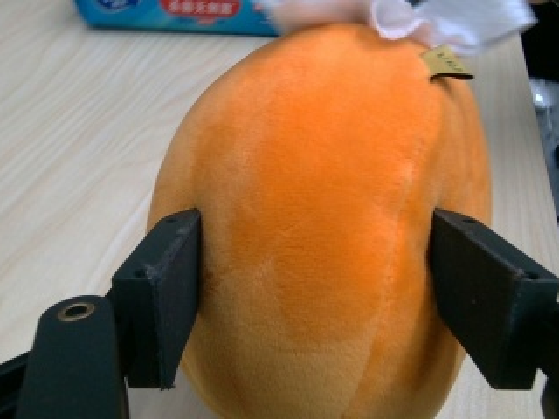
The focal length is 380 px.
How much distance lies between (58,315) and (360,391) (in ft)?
0.194

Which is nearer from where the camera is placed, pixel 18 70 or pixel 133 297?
pixel 133 297

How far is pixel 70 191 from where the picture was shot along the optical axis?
0.663ft

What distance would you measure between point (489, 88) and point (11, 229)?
0.341 meters

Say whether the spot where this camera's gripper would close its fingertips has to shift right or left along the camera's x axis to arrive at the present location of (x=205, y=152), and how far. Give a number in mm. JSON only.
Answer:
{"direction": "left", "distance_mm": 30}

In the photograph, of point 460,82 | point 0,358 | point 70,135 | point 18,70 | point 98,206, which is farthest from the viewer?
point 18,70

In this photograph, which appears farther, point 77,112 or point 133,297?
point 77,112

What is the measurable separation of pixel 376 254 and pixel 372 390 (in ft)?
0.093

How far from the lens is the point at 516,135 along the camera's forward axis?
10.53 inches

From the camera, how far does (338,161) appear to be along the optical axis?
85 mm

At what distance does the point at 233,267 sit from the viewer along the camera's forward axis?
8.7cm

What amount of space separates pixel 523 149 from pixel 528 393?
0.555ft

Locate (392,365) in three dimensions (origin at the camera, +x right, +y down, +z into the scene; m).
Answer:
(0.024, 0.033, 0.080)

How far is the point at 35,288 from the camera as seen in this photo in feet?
0.549

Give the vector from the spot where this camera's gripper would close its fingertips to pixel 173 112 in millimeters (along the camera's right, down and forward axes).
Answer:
(-80, -70, 136)

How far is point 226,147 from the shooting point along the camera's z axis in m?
0.092

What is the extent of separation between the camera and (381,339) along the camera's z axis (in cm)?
7.9

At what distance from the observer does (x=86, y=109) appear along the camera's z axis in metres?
0.244

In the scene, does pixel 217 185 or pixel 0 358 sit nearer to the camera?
pixel 217 185

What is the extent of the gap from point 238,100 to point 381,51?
41 mm

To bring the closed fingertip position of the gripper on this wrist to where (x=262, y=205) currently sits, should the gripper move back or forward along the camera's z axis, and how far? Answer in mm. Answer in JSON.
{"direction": "back", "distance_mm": 27}

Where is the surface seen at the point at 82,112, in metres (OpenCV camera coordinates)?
(-0.126, -0.062, 0.241)

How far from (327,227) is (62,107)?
0.757 ft

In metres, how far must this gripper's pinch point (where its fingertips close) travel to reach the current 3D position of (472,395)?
0.108

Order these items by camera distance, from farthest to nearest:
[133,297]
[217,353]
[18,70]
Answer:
[18,70]
[217,353]
[133,297]

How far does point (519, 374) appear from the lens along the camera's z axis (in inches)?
2.66

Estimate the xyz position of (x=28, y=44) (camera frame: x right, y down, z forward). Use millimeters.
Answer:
(-189, -125, 283)
